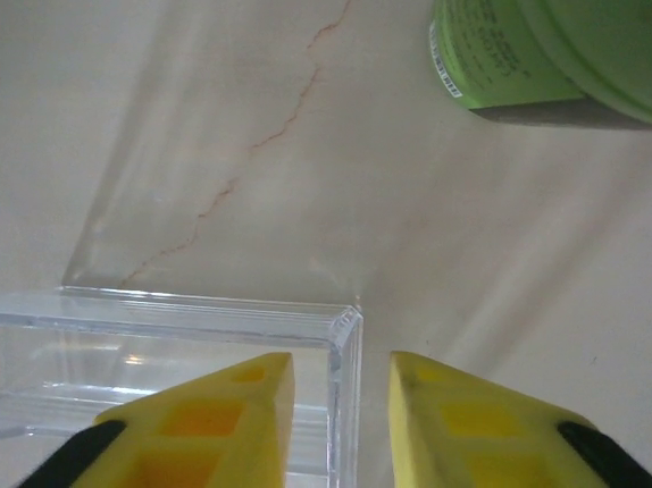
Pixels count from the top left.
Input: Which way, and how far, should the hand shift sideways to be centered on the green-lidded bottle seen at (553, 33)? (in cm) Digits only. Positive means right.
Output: 2.6
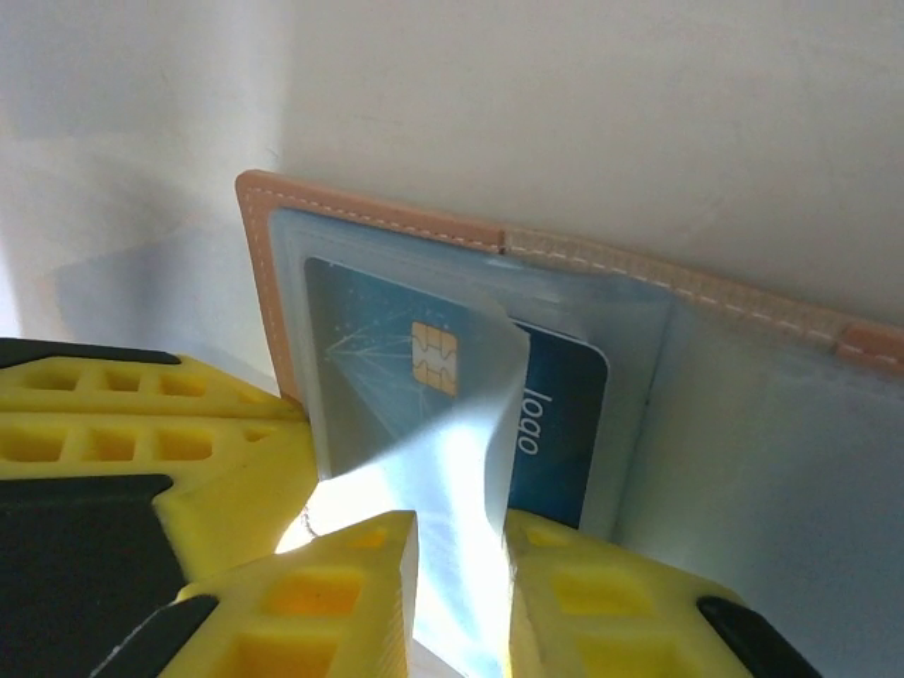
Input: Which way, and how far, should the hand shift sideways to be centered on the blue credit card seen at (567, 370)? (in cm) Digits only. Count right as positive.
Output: 1.5
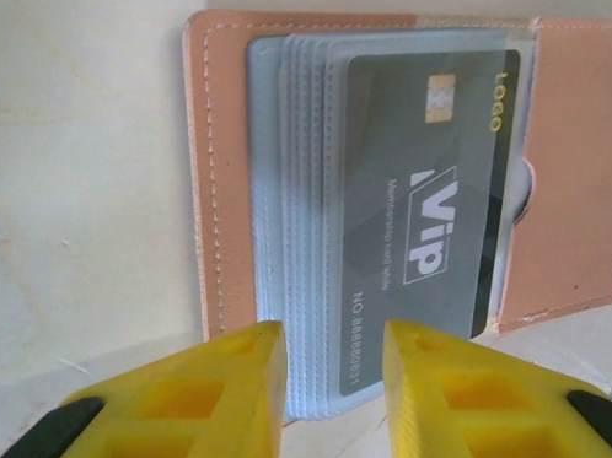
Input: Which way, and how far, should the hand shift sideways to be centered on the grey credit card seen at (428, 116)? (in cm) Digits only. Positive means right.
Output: 2.2
